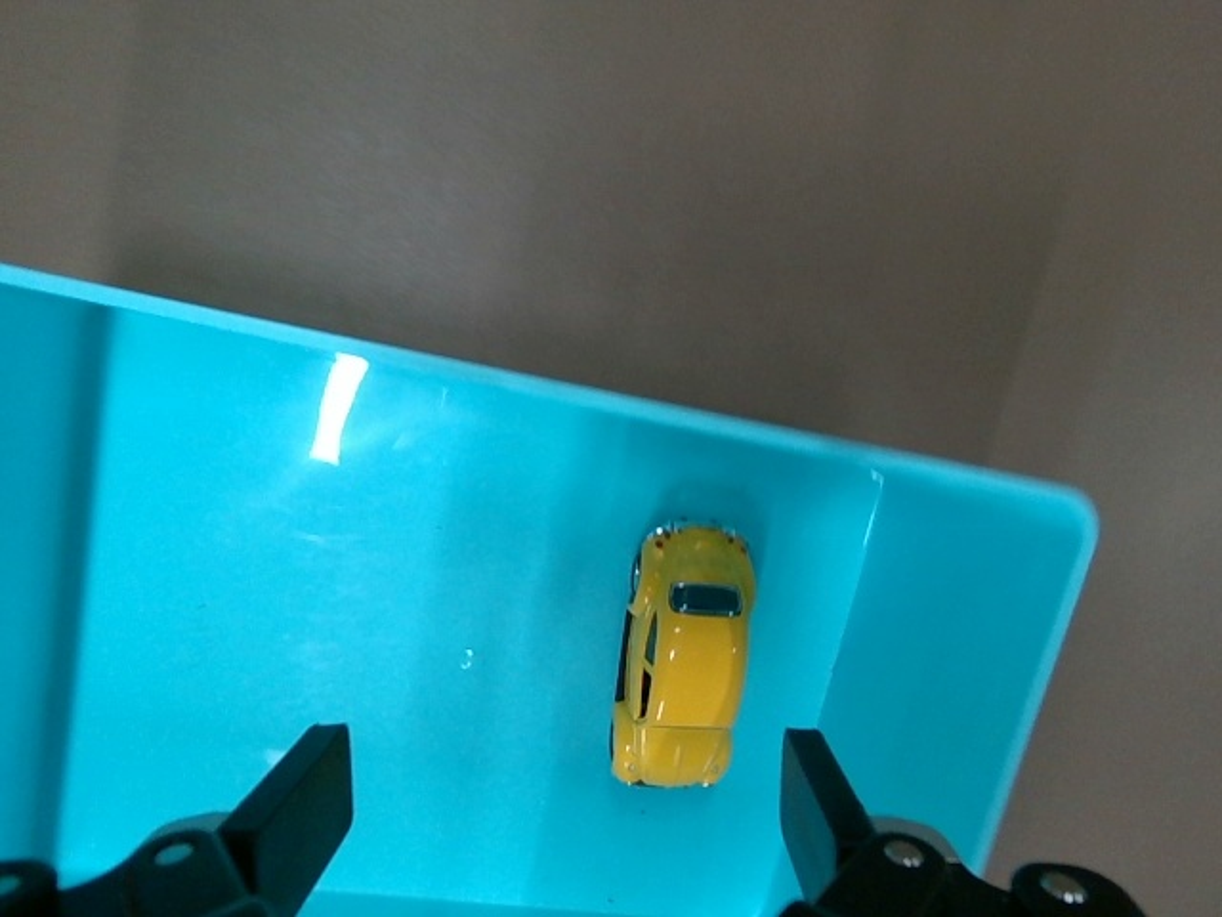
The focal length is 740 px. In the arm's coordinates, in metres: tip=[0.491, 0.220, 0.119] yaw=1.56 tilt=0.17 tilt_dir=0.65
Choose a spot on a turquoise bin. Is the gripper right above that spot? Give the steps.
Turquoise bin: at (273, 530)
Spot straight below the gripper: (555, 559)
Gap right in the image: about -0.101 m
Gap up in the image: about 0.017 m
Image right, in the arm's axes = (cos(yaw), sin(yaw)) = (cos(1.56), sin(1.56)) = (0.011, 1.000)
Image up, in the arm's axes = (-sin(yaw), cos(yaw)) = (-1.000, 0.011)
Move = gap right * image right + gap up * image up = -0.101 * (0.011, 1.000) + 0.017 * (-1.000, 0.011) = (-0.018, -0.101) m
Goal = tip + move = (0.491, 0.220) + (-0.018, -0.101) = (0.473, 0.119) m
Length of the move = sqrt((-0.018)^2 + (-0.101)^2) = 0.103 m
Lined up (within 0.02 m)? 0.103 >= 0.02, so no
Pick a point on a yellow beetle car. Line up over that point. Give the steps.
Yellow beetle car: at (694, 574)
Spot straight below the gripper: (555, 559)
Gap right in the image: about 0.047 m
Gap up in the image: about 0.002 m
Image right, in the arm's axes = (cos(yaw), sin(yaw)) = (cos(1.56), sin(1.56)) = (0.011, 1.000)
Image up, in the arm's axes = (-sin(yaw), cos(yaw)) = (-1.000, 0.011)
Move = gap right * image right + gap up * image up = 0.047 * (0.011, 1.000) + 0.002 * (-1.000, 0.011) = (-0.001, 0.047) m
Goal = tip + move = (0.491, 0.220) + (-0.001, 0.047) = (0.490, 0.267) m
Length of the move = sqrt((-0.001)^2 + 0.047^2) = 0.047 m
Lined up already (within 0.02 m)? 0.047 >= 0.02, so no
